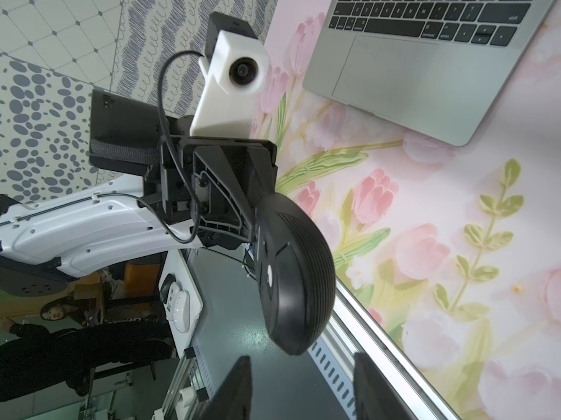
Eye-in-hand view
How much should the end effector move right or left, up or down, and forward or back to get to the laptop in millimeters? right 141, up 112 and forward 304
